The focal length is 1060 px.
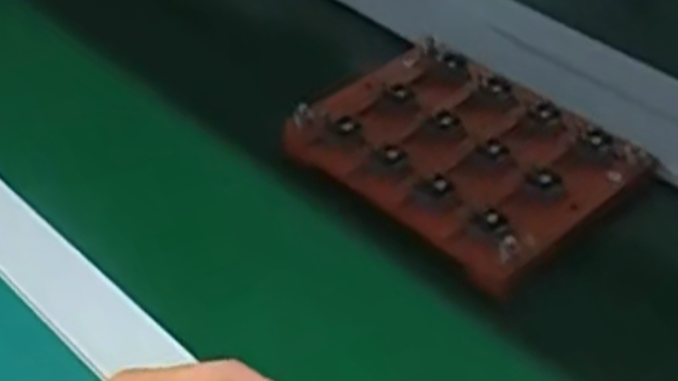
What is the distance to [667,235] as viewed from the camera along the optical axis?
67.7 cm

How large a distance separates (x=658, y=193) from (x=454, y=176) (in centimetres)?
12.8

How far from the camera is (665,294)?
706mm

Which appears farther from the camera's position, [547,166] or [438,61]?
[438,61]

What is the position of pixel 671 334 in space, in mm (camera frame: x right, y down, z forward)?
(225, 97, 722)

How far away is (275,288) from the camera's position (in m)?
1.060

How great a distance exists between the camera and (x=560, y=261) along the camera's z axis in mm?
677

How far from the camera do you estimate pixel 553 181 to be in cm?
63.4

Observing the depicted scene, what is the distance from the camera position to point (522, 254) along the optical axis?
1.963 ft

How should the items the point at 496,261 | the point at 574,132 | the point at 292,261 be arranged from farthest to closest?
the point at 292,261 → the point at 574,132 → the point at 496,261

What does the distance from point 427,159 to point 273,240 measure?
0.400 meters

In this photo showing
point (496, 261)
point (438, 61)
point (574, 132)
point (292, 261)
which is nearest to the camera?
point (496, 261)

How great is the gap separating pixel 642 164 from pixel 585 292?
0.333 ft

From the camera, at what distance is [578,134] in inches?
25.62

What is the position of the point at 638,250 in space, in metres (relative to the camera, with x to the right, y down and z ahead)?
(0.192, 0.038, 0.680)

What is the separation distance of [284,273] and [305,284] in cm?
2.6

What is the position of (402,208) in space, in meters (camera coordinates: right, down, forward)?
(0.038, 0.011, 0.627)

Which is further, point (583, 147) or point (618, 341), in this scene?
point (618, 341)

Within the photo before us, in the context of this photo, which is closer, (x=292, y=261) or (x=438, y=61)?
(x=438, y=61)

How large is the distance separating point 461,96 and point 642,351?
0.217 metres

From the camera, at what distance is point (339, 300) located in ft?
3.329

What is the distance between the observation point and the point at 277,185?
0.960 metres

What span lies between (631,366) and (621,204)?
146mm
